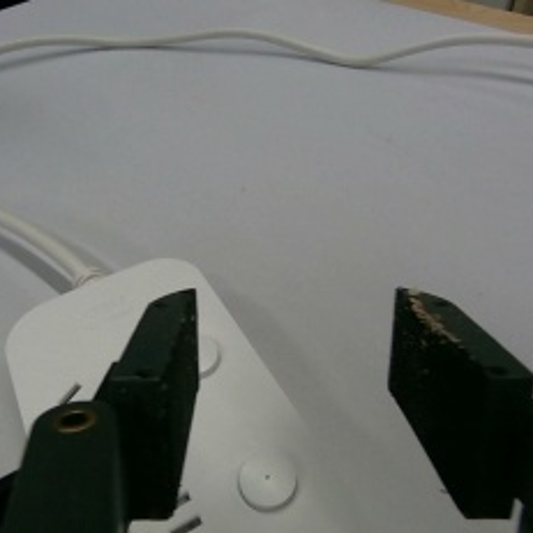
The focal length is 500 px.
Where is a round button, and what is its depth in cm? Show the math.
Position in the image: (266, 474)
Endpoints: (238, 482), (296, 482)
Apparent size = 296 - 238 = 58 px
Real size: about 1.4 cm
Depth = focal length * real size / apparent size = 500 * 1.4 / 58 = 12.1 cm
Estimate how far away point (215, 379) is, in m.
0.14
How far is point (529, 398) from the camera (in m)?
0.07
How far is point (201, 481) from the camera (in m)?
0.12
